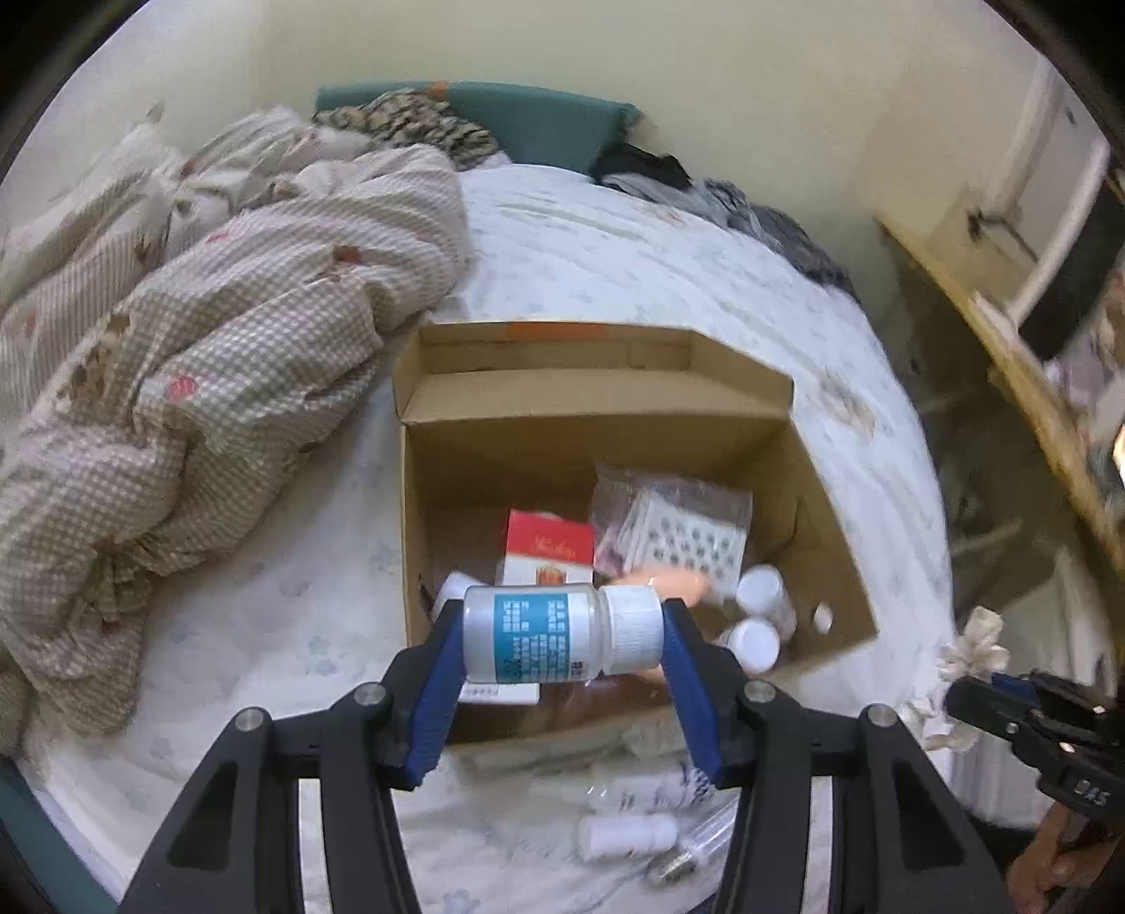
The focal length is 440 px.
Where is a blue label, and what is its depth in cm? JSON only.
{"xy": [529, 623], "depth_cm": 11.4}
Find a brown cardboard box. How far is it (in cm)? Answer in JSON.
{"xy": [510, 414], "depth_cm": 25.4}
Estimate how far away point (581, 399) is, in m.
0.292
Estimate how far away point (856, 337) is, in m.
0.608
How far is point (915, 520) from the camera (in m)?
0.394
